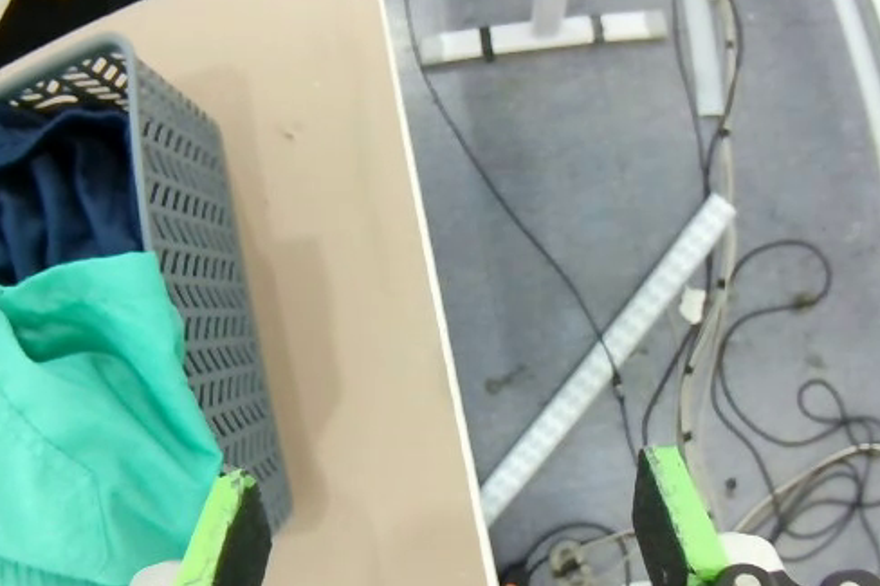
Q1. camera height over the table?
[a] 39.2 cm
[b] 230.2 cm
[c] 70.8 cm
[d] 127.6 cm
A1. a

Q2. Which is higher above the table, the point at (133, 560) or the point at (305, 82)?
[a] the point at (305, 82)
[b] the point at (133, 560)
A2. b

